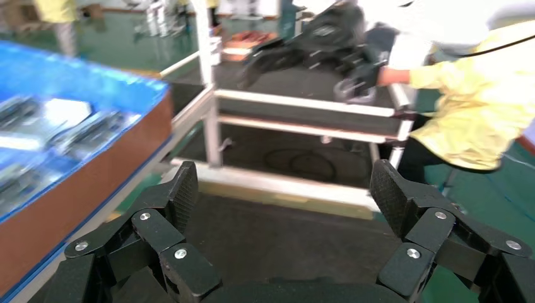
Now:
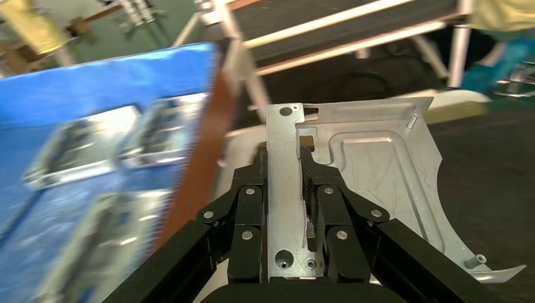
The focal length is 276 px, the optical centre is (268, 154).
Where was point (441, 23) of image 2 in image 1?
[384, 140]
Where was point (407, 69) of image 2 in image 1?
[357, 166]
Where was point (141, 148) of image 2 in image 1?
[71, 143]
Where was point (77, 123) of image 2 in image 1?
[32, 103]
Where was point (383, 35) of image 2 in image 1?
[337, 131]
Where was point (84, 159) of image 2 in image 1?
[20, 132]
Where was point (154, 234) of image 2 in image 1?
[30, 200]
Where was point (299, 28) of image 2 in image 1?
[274, 99]
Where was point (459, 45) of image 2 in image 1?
[393, 162]
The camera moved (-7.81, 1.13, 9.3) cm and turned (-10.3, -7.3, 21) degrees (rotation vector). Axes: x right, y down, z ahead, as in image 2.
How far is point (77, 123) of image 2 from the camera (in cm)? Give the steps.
Same point in image 1: (32, 103)
Lens distortion: small
Without the rotation = (32, 103) rotated by (10.3, 7.3, -21) degrees = (72, 135)
Disparity in y = 135 - 123 = 12 px
Pixels from centre = 135 - 154 = -19 px
Depth = (focal length * move down - pixels from centre * move ahead) / disparity = (276 * 1.13 - (-19) * 9.3) / 12 = (311.88 - (-176.7)) / 12 = 488.58 / 12 = 40.7 cm
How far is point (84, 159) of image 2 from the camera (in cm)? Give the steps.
Same point in image 1: (20, 132)
Lens distortion: small
Without the rotation = (20, 132) rotated by (10.3, 7.3, -21) degrees = (76, 164)
Disparity in x = 76 - 84 = -8 px, too small to triangulate
Depth by eye: about 37.6 cm
